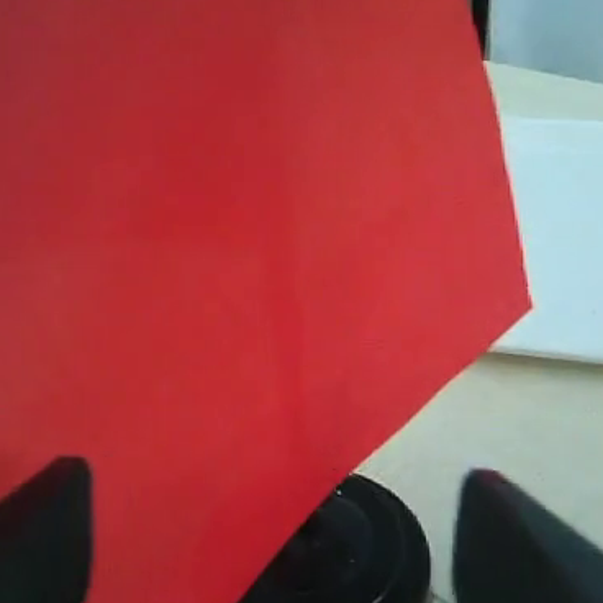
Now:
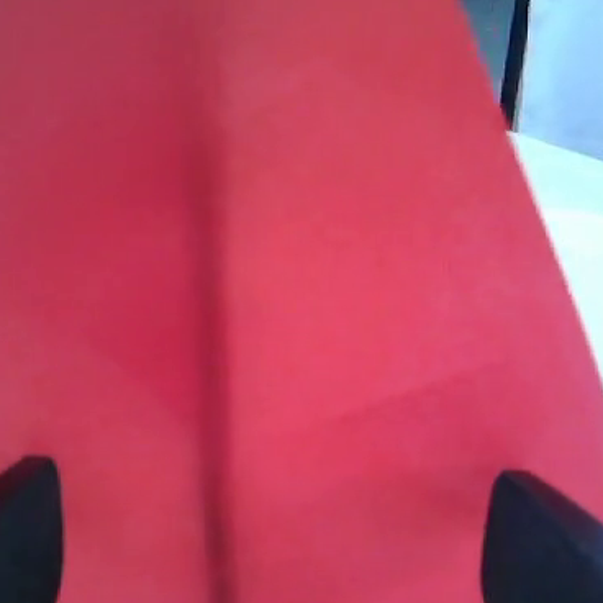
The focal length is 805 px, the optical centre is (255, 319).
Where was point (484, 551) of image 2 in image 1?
on the gripper
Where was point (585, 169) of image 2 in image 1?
[551, 85]
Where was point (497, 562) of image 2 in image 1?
on the gripper
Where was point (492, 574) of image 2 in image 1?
on the gripper
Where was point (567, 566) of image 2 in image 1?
on the gripper
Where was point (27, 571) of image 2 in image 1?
on the gripper
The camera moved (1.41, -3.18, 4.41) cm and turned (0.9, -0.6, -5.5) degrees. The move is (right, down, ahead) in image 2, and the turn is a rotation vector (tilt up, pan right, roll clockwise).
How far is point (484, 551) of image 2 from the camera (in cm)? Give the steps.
In image 1: it moves with the camera, so can't triangulate
Depth ≈ 9.2 cm
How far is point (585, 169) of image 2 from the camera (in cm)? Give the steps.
In image 1: (551, 85)
Lens distortion: small
Without the rotation = (551, 85) rotated by (-0.9, 0.6, 5.5) degrees = (580, 128)
Shift in y = 128 - 169 = -41 px
Pixels from centre = 128 - 319 = -191 px
Depth = (focal length * move down - pixels from centre * move ahead) / shift = (805 * (-3.18) - (-191) * 4.41) / (-41) = (-2559.9 - (-842.31)) / (-41) = -1717.59 / (-41) = 41.9 cm
